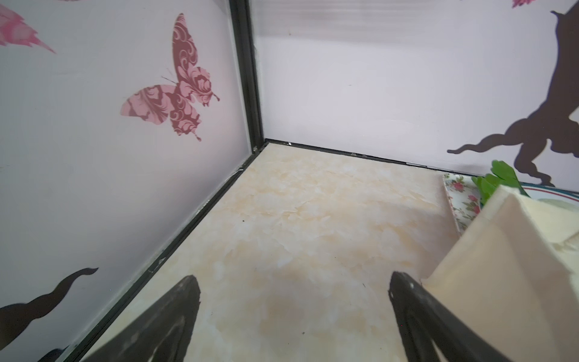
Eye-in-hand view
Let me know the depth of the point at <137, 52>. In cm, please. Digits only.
26.3
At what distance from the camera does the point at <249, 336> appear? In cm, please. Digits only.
21.0
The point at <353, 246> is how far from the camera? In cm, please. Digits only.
28.9
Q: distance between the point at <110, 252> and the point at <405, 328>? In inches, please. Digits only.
13.8
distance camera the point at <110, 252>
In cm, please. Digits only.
27.4
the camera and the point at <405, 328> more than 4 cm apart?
yes
